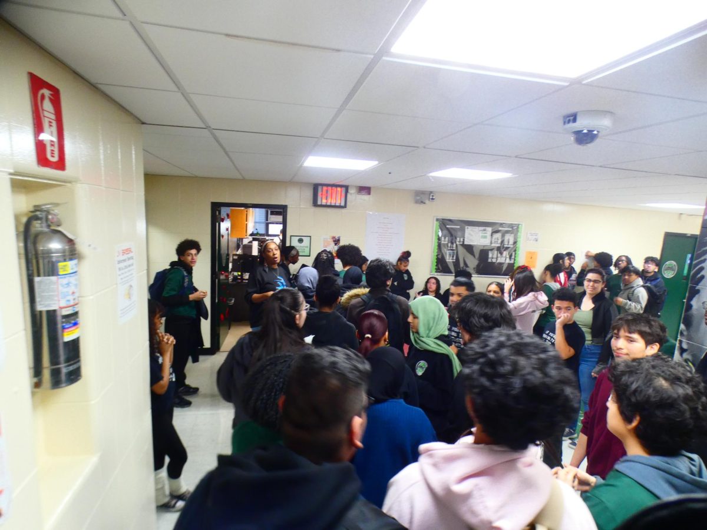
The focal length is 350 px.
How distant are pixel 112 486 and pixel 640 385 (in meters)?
2.02

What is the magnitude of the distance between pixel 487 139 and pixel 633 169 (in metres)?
1.51

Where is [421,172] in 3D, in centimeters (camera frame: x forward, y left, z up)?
(341, -67, 91)

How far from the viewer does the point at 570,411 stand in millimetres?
765

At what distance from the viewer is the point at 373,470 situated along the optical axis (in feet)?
3.99

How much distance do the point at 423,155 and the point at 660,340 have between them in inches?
70.2

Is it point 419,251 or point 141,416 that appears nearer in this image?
point 141,416

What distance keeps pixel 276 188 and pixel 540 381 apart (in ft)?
14.3

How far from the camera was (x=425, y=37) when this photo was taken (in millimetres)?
942

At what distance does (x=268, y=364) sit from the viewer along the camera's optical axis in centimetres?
109

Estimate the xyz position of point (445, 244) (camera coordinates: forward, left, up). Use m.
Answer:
(5.34, -1.41, 0.32)

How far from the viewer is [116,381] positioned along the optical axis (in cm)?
150

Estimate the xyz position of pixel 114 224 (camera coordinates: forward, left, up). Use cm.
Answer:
(148, 102, 17)

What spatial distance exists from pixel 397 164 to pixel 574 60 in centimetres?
202

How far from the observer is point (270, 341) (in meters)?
1.69

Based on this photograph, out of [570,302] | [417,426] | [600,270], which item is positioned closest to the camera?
[417,426]

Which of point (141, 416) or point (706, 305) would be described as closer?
point (141, 416)

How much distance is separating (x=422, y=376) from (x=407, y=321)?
0.93m

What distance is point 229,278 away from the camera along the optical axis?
225 inches

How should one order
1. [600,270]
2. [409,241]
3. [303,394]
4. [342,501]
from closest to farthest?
[342,501], [303,394], [600,270], [409,241]

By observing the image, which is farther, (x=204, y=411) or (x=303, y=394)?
(x=204, y=411)

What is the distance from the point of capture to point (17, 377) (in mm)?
864

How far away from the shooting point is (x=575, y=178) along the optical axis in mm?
3230
